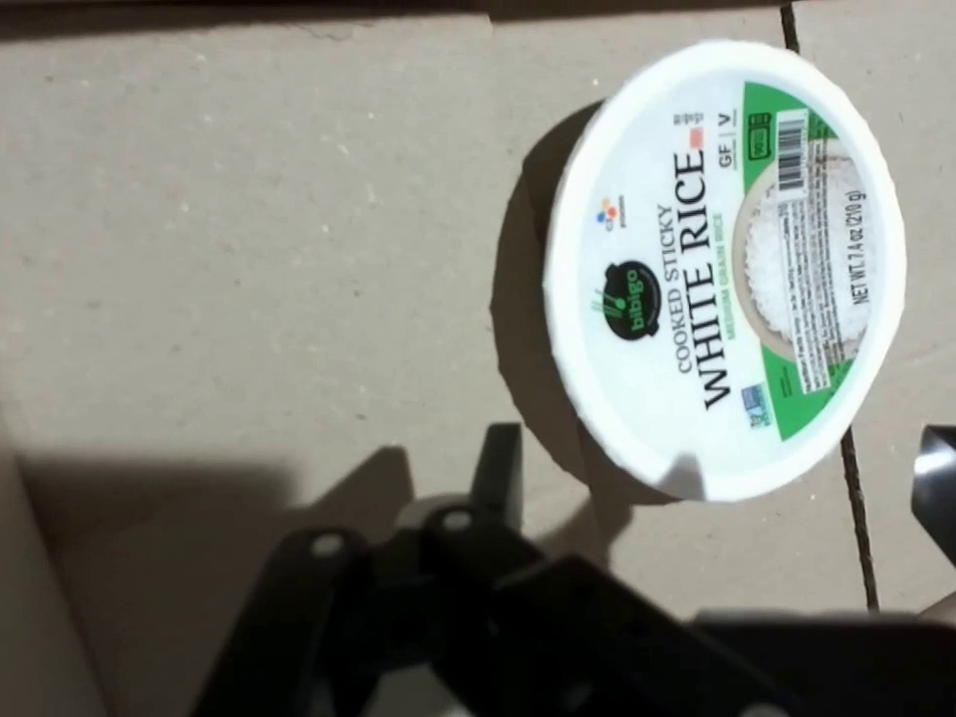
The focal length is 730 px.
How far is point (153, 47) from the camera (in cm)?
16.9
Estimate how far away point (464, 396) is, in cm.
21.0
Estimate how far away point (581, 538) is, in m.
0.230
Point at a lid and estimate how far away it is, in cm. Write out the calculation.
Location: (725, 277)
Edges: (700, 499), (750, 43)
Size in pixels = √((750 − 700)² + (499 − 43)²) = 459 px
True size ≈ 13.6 cm
Distance = focal length × true size ÷ size in pixels = 730 × 13.6 ÷ 459 = 21.6 cm
